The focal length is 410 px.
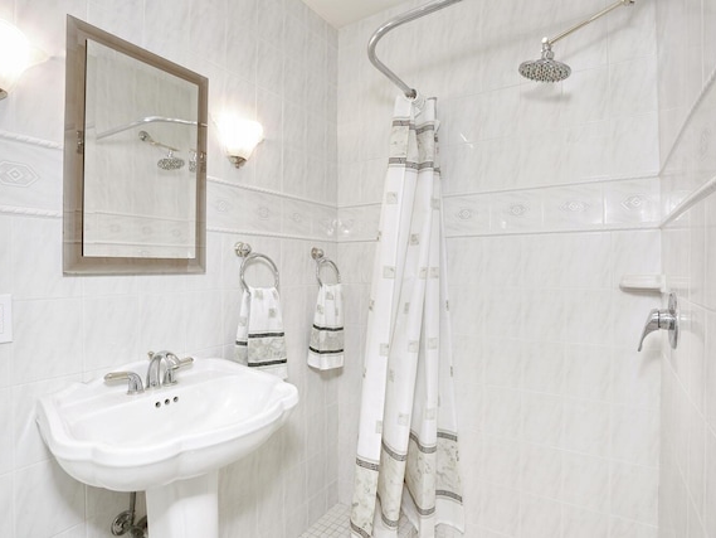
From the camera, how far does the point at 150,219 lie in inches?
55.7

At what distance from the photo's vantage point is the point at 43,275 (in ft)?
3.74

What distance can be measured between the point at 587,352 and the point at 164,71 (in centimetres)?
190

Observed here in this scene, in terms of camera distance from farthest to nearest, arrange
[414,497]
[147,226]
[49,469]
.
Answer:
[414,497]
[147,226]
[49,469]

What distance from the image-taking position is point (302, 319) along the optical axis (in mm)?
2036

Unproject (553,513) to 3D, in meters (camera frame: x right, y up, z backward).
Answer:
(0.81, -1.01, -1.66)

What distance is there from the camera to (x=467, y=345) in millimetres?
1873

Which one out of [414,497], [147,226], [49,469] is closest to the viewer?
[49,469]

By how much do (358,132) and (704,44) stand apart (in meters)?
1.66

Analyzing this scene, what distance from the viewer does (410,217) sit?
178 cm

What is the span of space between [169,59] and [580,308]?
1816mm

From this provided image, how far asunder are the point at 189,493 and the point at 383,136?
1.75m

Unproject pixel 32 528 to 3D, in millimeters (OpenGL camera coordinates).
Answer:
(-867, -691, -1108)

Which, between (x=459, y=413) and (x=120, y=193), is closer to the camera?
(x=120, y=193)

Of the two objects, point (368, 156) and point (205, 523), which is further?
point (368, 156)

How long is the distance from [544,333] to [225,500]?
147cm

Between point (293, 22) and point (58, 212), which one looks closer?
point (58, 212)

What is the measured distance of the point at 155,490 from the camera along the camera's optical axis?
3.70 feet

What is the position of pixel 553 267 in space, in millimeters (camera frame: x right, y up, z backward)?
(815, 5, -1674)

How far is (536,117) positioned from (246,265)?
1.38 meters

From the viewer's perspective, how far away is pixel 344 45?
7.46ft

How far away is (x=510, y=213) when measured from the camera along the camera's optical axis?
5.81ft

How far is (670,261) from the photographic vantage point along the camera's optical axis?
1197 mm
